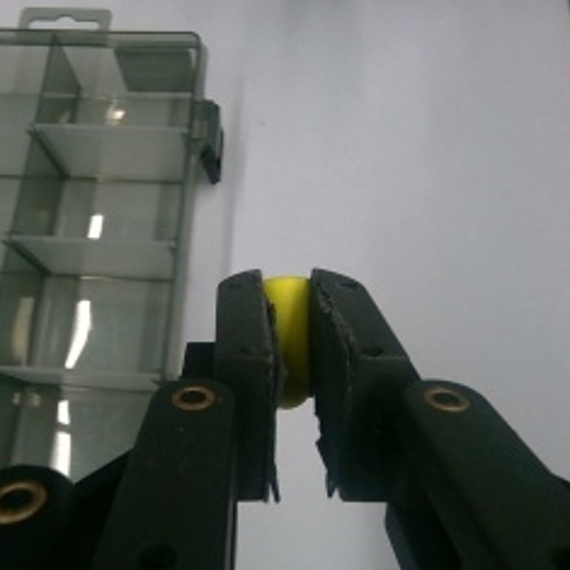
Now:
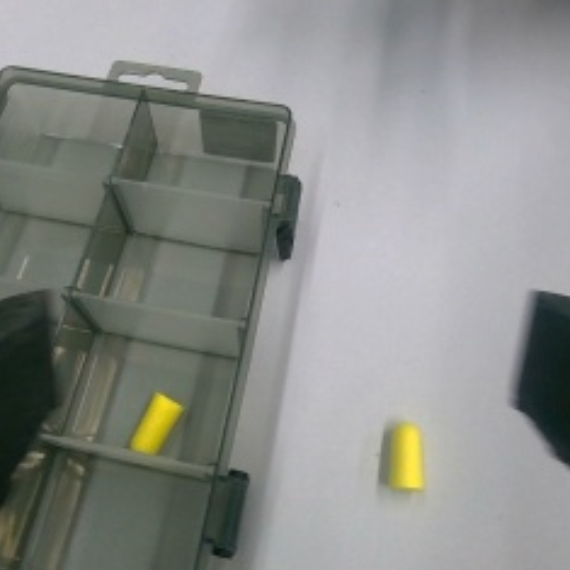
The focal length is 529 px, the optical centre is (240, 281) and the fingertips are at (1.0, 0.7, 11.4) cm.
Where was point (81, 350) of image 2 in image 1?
[33, 293]
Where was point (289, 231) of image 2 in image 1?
[213, 154]
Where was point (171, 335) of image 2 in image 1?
[113, 266]
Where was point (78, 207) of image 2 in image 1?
[10, 158]
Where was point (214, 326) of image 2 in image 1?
[150, 249]
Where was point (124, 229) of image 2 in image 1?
[59, 174]
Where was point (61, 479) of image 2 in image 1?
[36, 410]
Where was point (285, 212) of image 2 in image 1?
[206, 136]
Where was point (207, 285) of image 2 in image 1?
[146, 218]
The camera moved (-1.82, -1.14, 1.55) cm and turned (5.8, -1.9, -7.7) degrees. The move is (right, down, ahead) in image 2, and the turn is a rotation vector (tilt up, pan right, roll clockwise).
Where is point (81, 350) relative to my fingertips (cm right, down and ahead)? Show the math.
Same point in image 1: (33, 293)
Lens distortion: small
Corrected for the turn = (33, 293) rotated by (-5.8, 1.9, 7.7) degrees = (49, 320)
Shift in x = 49 - 81 = -32 px
Pixels from centre = 49 - 240 = -191 px
Depth = (focal length * move right - pixels from centre * move ahead) / shift = (529 * (-1.82) - (-191) * 1.55) / (-32) = (-962.78 - (-296.05)) / (-32) = -666.73 / (-32) = 20.8 cm
Right of the camera = (x - centre x) * depth / focal length = (81 - 240) * 20.8 / 529 = -6.3 cm
Down from the camera = (y - centre y) * depth / focal length = (350 - 281) * 20.8 / 529 = 2.7 cm
Offset = (right, down, depth) - fingertips = (-6.3, 2.7, 20.8) - (1.0, 0.7, 11.4) = (-7.3, 2.0, 9.4) cm
Would closing now pinch that exact spot? no
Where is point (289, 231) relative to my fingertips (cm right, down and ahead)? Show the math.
Same point in image 1: (213, 154)
Lens distortion: small
Corrected for the turn = (213, 154) rotated by (-5.8, 1.9, 7.7) degrees = (244, 208)
Shift in x = 244 - 289 = -45 px
Pixels from centre = 244 - 240 = 4 px
Depth = (focal length * move right - pixels from centre * move ahead) / shift = (529 * (-1.82) - 4 * 1.55) / (-45) = (-962.78 - 6.2) / (-45) = -968.98 / (-45) = 21.5 cm
Right of the camera = (x - centre x) * depth / focal length = (289 - 240) * 21.5 / 529 = 2.0 cm
Down from the camera = (y - centre y) * depth / focal length = (231 - 281) * 21.5 / 529 = -2.0 cm
Offset = (right, down, depth) - fingertips = (2.0, -2.0, 21.5) - (1.0, 0.7, 11.4) = (1.0, -2.7, 10.1) cm
Would closing now pinch that exact spot? no
